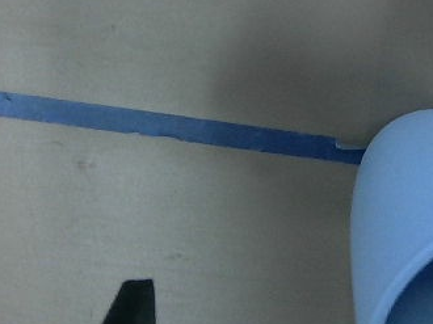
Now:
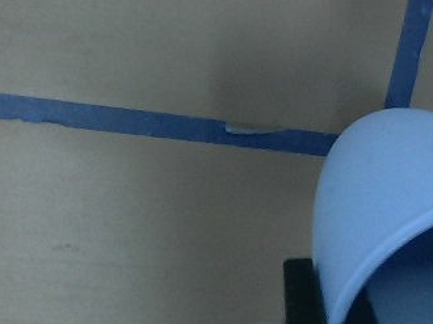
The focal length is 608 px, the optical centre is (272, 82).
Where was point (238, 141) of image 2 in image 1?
[346, 157]
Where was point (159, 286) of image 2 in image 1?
[264, 298]
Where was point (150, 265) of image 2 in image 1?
[256, 277]
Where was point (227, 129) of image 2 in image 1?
[337, 145]
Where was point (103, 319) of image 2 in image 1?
out of view
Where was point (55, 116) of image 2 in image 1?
[171, 130]
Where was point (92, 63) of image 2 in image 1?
[207, 80]
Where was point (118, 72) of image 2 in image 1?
[232, 89]
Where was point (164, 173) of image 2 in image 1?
[273, 188]
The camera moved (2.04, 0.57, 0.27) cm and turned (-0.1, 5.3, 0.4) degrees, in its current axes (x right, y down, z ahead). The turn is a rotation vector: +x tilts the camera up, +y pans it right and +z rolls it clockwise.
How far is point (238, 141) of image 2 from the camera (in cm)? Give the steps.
Match in image 1: (346, 157)
Lens distortion: small
With the camera's turn undone = (346, 157) rotated by (0.1, -5.3, -0.4) degrees = (290, 155)
Parallax in x = 290 - 238 = 52 px
Pixels from centre = 290 - 272 = 18 px
Depth = (focal length * move right - pixels from centre * move ahead) / parallax = (608 * 2.04 - 18 * 0.27) / 52 = (1240.32 - 4.86) / 52 = 1235.46 / 52 = 23.8 cm
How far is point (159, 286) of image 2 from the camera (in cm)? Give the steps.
Match in image 1: (264, 298)
Lens distortion: small
With the camera's turn undone = (264, 298) rotated by (0.1, -5.3, -0.4) degrees = (209, 298)
Parallax in x = 209 - 159 = 50 px
Pixels from centre = 209 - 272 = -63 px
Depth = (focal length * move right - pixels from centre * move ahead) / parallax = (608 * 2.04 - (-63) * 0.27) / 50 = (1240.32 - (-17.01)) / 50 = 1257.33 / 50 = 25.1 cm
